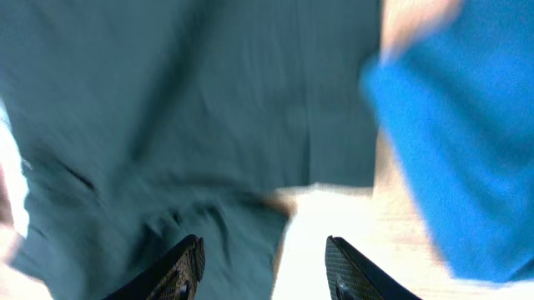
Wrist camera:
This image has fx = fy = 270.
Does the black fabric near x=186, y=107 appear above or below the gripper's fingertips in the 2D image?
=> The black fabric near x=186, y=107 appears above the gripper's fingertips in the 2D image.
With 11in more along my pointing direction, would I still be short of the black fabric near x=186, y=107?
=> No.
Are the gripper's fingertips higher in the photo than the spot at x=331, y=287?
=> Yes.
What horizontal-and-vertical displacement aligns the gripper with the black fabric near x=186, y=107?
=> You'd go 2.9in to the left and 0.0in up.
